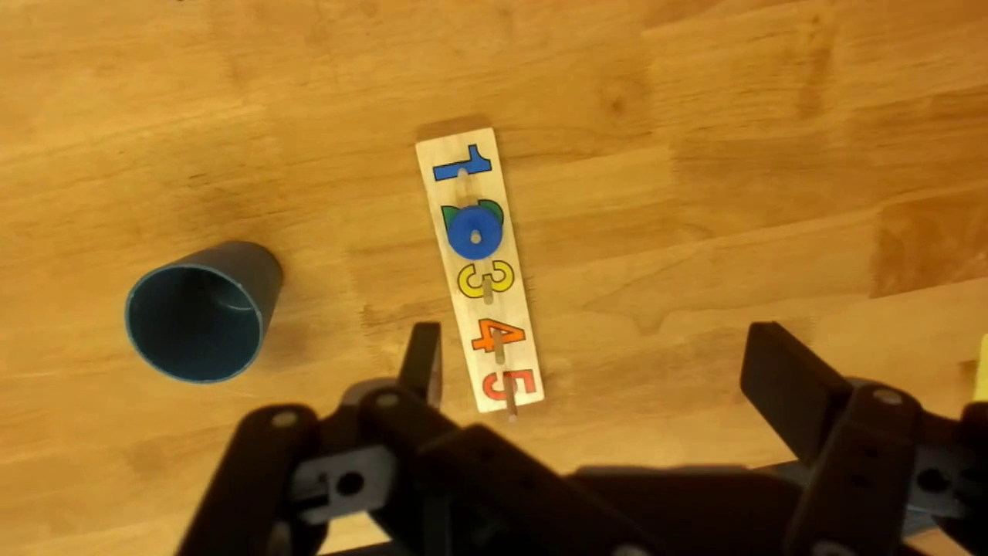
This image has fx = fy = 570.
Input: Let's figure out how wide the wooden rack is.
Output: 5.3cm.
Input: how far the blue disk near (464,245) from the wooden rack near (477,311)
Output: 5.4cm.
Input: Please tell me how long the wooden rack is.
Output: 20.5cm.
